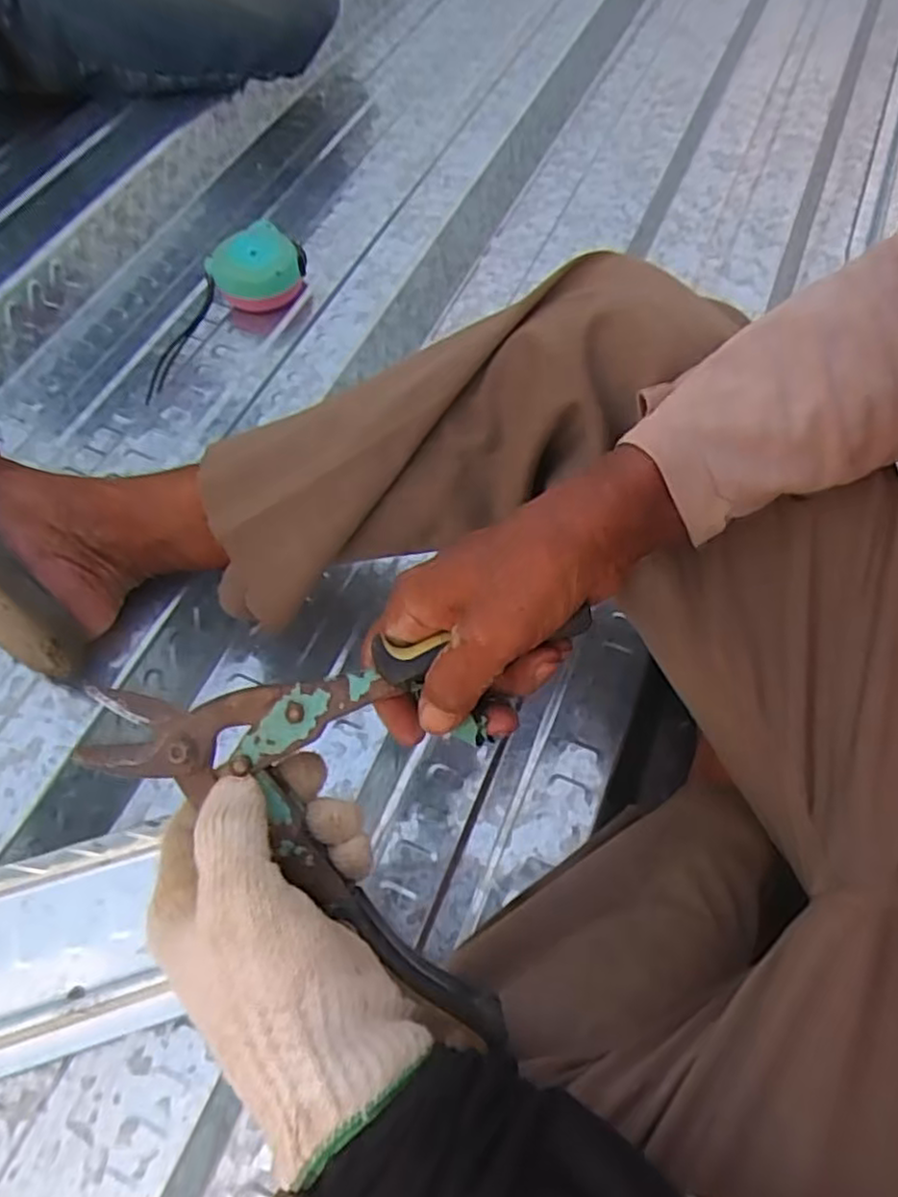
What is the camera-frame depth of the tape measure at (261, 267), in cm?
62.1
